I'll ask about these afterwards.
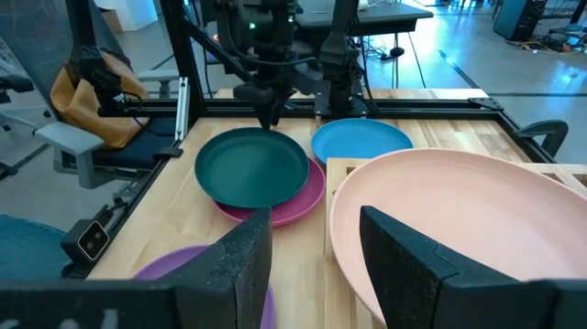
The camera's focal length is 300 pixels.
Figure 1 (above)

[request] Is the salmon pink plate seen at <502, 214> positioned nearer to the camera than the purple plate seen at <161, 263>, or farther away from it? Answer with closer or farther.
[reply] closer
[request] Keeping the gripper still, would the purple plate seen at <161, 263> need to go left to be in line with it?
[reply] nope
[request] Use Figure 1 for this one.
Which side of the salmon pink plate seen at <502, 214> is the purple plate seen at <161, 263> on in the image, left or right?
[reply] left
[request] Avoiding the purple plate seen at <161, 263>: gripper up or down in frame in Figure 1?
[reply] up
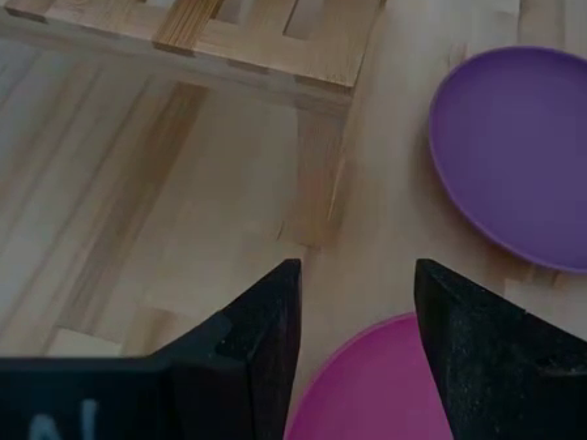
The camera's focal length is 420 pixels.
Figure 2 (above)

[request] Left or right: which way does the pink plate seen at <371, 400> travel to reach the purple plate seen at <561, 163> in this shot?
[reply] right
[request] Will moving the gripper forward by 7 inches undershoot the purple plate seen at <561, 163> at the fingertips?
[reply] yep
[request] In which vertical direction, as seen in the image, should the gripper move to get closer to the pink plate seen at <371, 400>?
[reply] down
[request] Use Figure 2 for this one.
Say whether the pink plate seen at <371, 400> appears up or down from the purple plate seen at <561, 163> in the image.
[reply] down
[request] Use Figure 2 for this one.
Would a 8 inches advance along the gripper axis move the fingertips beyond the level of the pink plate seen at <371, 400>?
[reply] yep
